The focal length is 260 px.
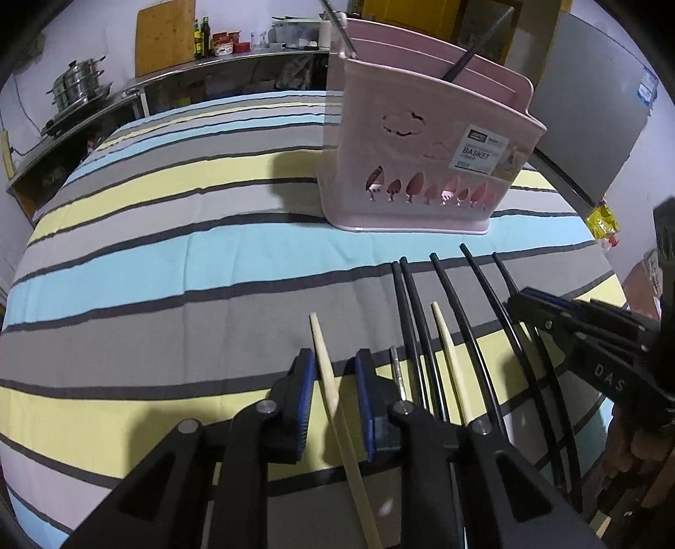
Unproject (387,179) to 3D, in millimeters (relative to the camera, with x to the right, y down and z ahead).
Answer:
(32, -67, 145)

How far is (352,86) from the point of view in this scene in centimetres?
9.7

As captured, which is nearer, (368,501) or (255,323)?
(368,501)

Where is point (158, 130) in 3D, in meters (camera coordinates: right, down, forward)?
(-0.245, -0.223, 0.249)

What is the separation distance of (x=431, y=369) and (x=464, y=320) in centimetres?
4.0

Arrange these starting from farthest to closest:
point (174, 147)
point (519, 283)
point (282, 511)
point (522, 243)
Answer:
point (174, 147) > point (522, 243) > point (519, 283) > point (282, 511)

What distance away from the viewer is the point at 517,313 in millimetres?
145

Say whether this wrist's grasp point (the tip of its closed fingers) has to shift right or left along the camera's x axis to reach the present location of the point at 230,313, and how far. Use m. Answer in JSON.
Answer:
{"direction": "left", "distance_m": 0.054}

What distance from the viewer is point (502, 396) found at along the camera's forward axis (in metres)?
0.120

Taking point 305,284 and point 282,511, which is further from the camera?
point 305,284

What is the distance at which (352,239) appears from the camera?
0.542ft

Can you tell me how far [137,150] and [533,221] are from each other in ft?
1.525

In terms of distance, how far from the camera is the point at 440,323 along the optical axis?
0.456 feet

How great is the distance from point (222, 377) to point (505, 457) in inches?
4.66

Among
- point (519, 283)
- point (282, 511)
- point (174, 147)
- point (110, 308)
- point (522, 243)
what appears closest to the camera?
point (282, 511)

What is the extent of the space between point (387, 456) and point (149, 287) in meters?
0.152

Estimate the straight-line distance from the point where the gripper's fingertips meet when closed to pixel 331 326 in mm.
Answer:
16

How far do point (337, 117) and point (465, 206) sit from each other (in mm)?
112

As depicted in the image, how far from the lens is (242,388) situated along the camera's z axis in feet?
0.363

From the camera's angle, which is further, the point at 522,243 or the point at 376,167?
the point at 522,243

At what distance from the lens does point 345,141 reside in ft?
0.410

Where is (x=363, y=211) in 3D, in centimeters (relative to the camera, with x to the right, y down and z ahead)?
(2.0, -5.2, 16.4)

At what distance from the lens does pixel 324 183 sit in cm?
17.9

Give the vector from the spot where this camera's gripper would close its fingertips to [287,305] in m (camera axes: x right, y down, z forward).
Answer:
(-0.024, -0.027, 0.005)

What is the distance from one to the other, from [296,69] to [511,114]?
5.082 ft

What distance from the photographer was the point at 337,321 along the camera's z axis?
0.441ft

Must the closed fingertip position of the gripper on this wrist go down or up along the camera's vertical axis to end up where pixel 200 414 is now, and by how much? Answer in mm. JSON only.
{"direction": "down", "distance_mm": 23}
